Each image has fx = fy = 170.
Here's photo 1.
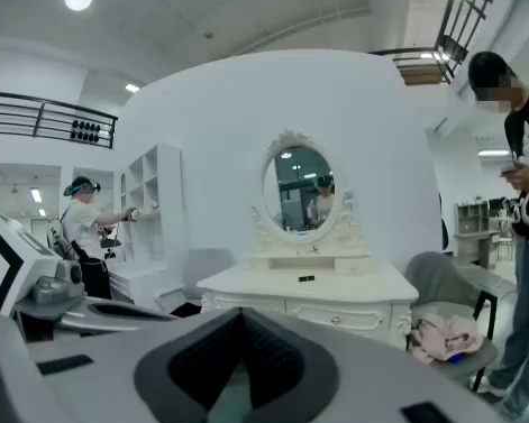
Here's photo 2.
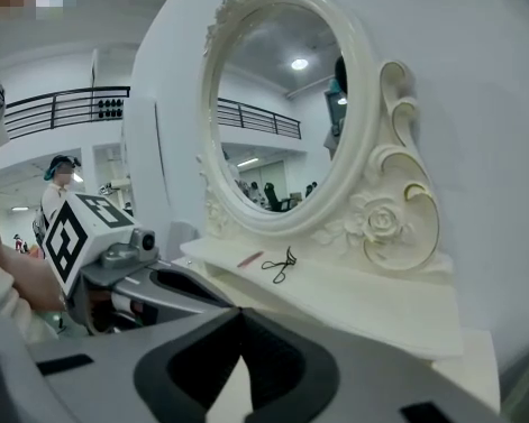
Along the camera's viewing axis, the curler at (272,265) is 34.6 centimetres out.
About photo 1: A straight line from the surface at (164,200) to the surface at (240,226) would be 72.4 centimetres long.
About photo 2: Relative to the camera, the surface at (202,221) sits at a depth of 78.5 centimetres.
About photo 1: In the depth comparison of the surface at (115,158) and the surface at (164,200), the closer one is the surface at (164,200).
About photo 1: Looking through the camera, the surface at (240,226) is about 124.3 centimetres away.
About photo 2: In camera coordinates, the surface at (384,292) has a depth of 21.1 centimetres.
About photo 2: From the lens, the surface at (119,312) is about 9.8 centimetres away.
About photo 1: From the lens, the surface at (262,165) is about 112.0 centimetres away.
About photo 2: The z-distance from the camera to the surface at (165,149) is 104.5 centimetres.
